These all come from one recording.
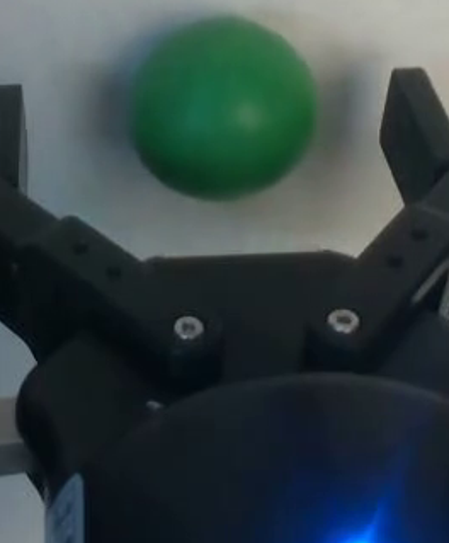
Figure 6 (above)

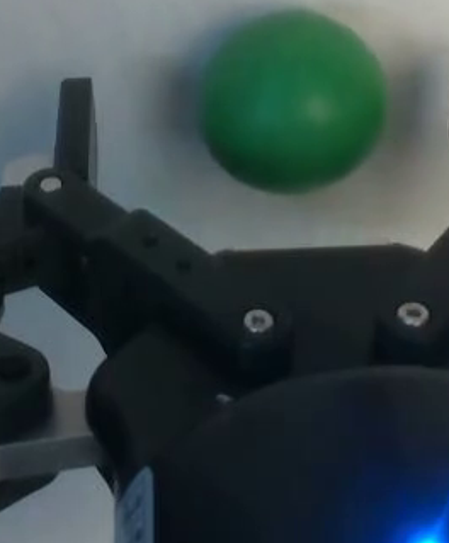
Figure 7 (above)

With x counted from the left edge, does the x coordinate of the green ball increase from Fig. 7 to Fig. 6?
No.
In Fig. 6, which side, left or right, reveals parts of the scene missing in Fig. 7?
Right.
